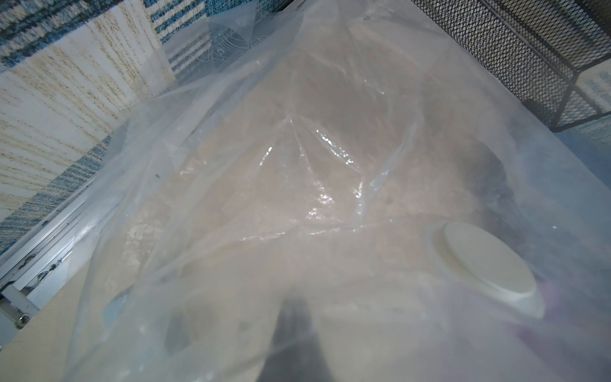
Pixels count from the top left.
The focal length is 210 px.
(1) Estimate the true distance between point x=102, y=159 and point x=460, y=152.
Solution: about 499 millimeters
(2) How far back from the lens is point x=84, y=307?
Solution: about 231 millimeters
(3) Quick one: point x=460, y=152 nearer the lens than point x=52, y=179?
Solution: no
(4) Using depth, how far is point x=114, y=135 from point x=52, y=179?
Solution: about 72 millimeters
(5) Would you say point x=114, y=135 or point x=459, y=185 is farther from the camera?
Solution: point x=459, y=185
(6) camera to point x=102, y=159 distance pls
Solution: about 264 millimeters
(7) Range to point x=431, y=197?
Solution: about 304 millimeters
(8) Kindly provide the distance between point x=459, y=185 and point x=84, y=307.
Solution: about 495 millimeters
